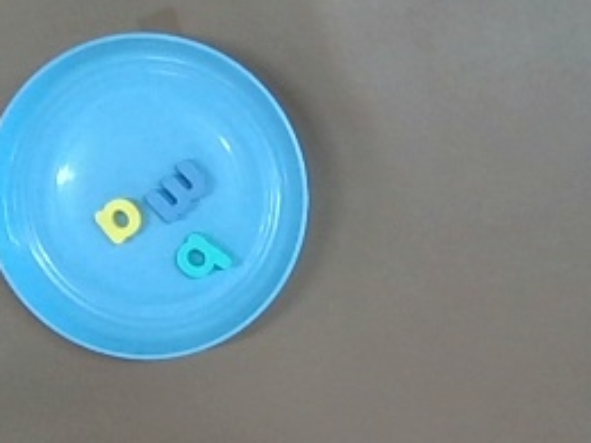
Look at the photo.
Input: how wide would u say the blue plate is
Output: About 196 millimetres.
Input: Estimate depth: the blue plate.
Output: Close to 545 millimetres.
